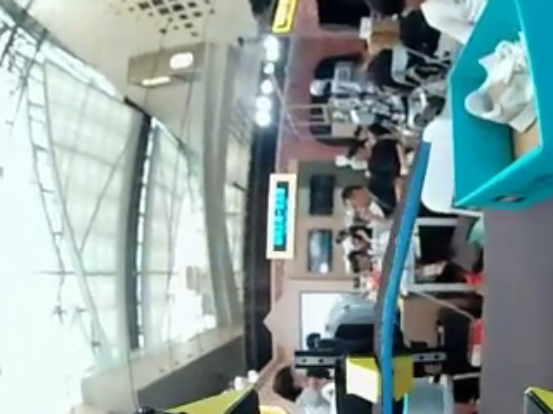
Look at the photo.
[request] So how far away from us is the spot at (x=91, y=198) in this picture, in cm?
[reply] Approximately 575.0 cm.
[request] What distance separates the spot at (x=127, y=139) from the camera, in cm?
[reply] 654.6 cm.
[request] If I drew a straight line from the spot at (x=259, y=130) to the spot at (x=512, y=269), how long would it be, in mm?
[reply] Looks like 7006 mm.
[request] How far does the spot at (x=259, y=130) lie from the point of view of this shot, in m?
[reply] Depth: 7.386 m.
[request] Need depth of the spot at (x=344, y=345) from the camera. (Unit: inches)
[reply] I'd say 12.1 in.
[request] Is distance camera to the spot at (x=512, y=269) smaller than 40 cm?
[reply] no
